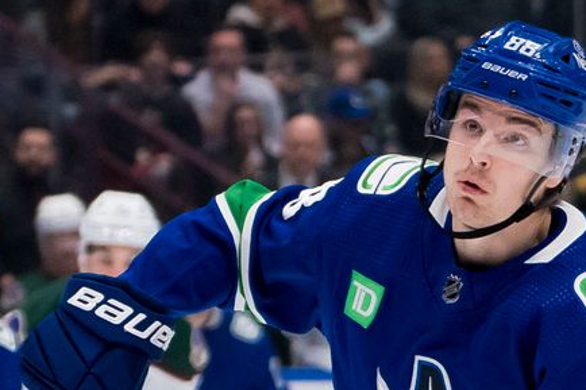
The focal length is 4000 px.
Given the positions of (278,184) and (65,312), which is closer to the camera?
(65,312)

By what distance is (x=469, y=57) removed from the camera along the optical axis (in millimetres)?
5658

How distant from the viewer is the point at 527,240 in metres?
5.71

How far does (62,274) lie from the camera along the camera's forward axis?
10.9 meters

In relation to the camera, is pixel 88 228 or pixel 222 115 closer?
pixel 88 228

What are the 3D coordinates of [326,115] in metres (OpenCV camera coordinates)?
(0.10, -0.25, 12.51)

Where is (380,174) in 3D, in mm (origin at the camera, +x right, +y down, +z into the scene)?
(132, -31, 6050)

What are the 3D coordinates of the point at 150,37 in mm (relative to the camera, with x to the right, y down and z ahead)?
(-474, -526, 13319)

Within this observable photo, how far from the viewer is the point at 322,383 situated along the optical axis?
1034cm

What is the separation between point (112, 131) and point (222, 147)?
456 millimetres

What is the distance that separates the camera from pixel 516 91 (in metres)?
5.52

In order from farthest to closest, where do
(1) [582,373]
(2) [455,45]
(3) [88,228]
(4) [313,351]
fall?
1. (2) [455,45]
2. (4) [313,351]
3. (3) [88,228]
4. (1) [582,373]

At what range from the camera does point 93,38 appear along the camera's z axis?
1320cm

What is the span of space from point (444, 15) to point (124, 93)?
6.71ft

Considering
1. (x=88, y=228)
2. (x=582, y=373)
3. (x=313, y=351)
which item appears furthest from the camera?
(x=313, y=351)

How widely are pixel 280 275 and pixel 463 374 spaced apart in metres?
0.54

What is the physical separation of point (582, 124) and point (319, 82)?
711cm

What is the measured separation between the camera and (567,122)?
18.3ft

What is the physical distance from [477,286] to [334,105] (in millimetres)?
6977

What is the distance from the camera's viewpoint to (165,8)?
1371cm

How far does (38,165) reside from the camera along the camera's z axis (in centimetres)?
1194

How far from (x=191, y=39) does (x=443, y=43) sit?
879mm

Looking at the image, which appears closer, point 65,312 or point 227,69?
point 65,312
